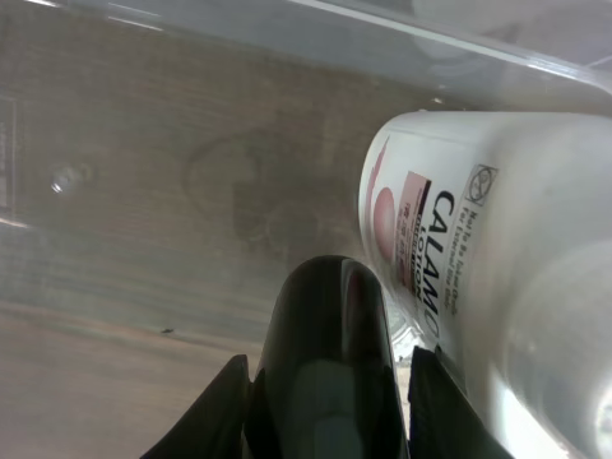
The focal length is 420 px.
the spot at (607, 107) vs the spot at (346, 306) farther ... the spot at (607, 107)
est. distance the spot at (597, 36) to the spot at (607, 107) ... 0.026 meters
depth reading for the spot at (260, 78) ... 0.144 meters
